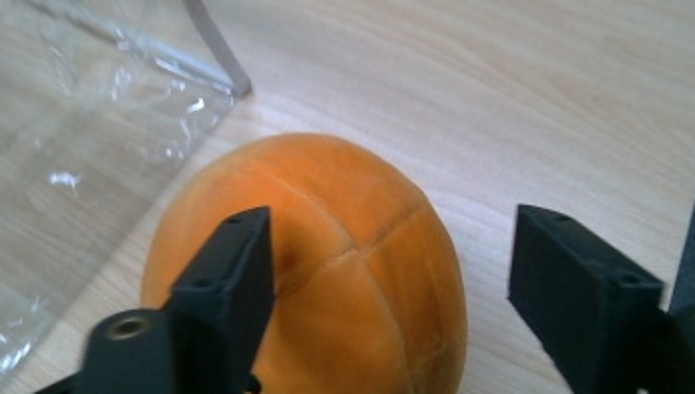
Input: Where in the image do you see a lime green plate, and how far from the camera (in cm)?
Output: This image doesn't seem to have a lime green plate in it.
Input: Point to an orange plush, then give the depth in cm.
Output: x=332, y=296, 10.0 centimeters
